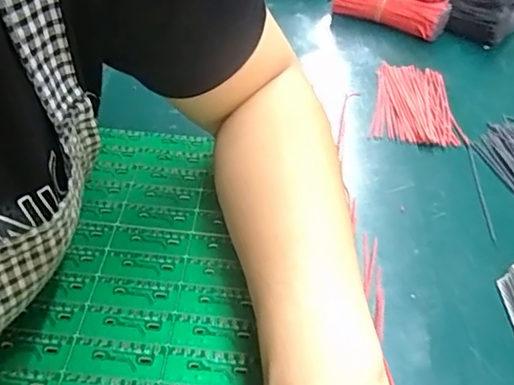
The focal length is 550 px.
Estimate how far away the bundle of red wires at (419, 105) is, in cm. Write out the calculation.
Edge pixels: (369, 136), (467, 136)
True size ~ 8.5 cm
Size in the image = 467 - 369 = 98 px
Distance from the camera = focal length * true size / size in the image = 550 * 8.5 / 98 = 47.7 cm
